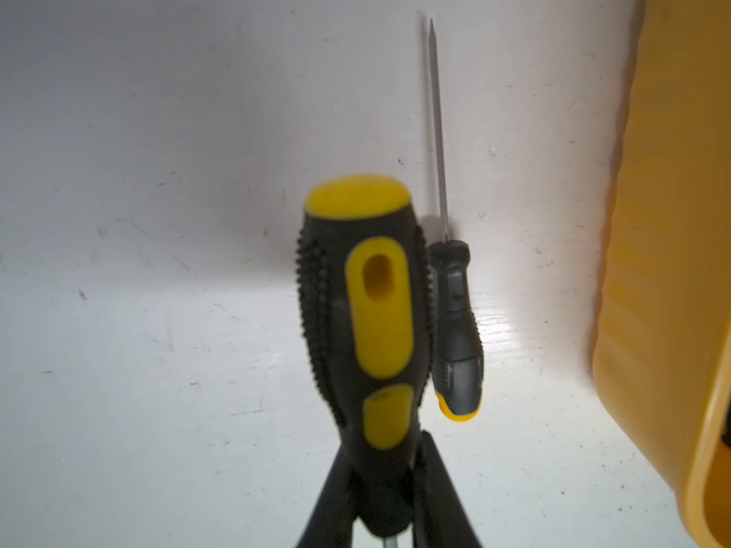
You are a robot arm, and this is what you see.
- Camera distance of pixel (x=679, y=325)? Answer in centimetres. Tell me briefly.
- Somewhere near 9.7 cm.
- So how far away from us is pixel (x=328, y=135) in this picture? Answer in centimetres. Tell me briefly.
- Looks like 12.4 cm.
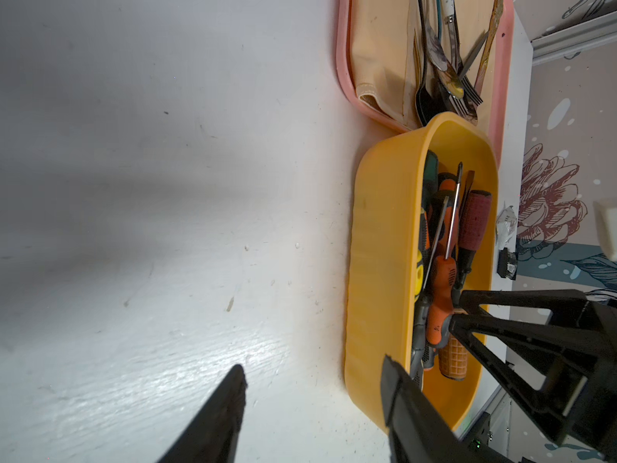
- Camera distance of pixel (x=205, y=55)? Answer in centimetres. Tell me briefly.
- Somewhere near 13.5 cm.
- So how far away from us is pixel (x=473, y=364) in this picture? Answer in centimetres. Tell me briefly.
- Looks like 26.2 cm.
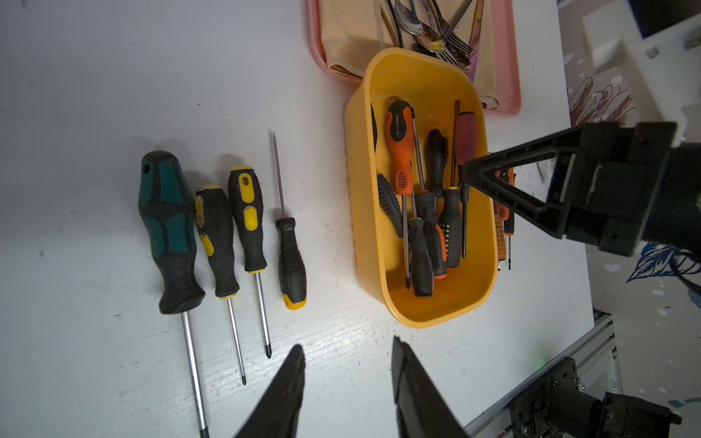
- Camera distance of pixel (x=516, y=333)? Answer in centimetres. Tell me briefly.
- Somewhere near 39.7 cm.
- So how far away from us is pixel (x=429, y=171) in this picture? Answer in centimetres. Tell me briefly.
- Looks like 31.6 cm.
